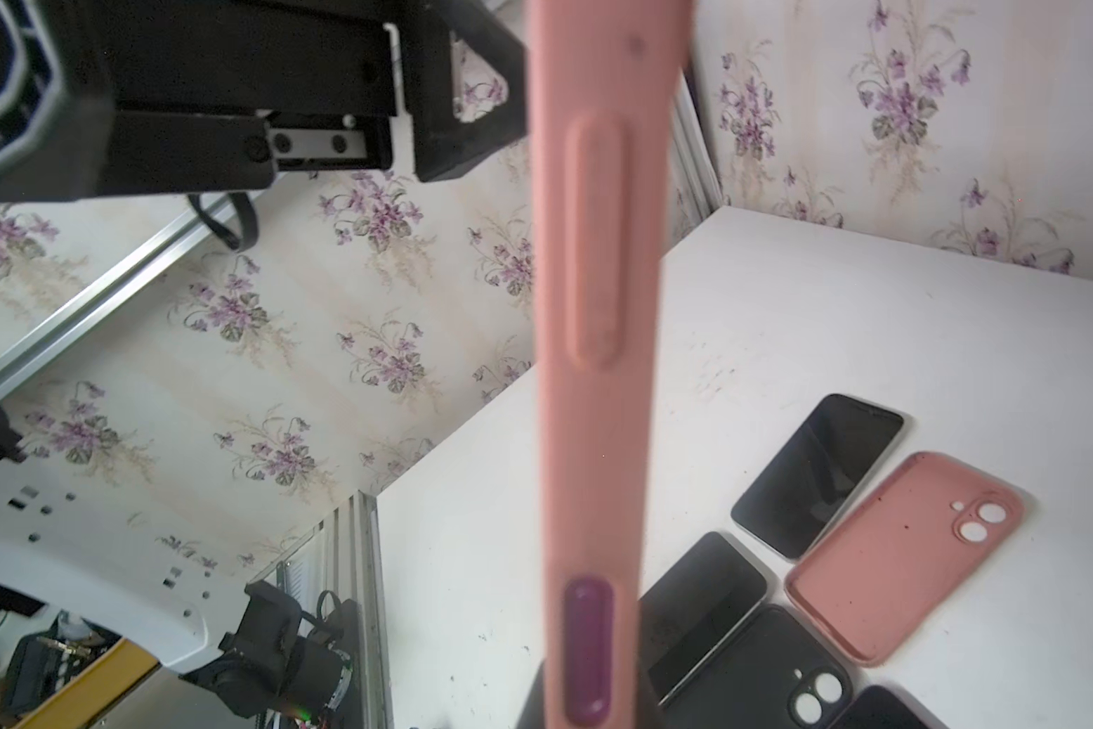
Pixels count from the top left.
Input: I need the length of the phone case seen at (915, 540). Use inches. Format: JSON
Output: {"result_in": 6.1}
Input: How far away from the viewer does the phone case seen at (915, 540) sit (inches)? Format: JSON
Output: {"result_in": 13.1}
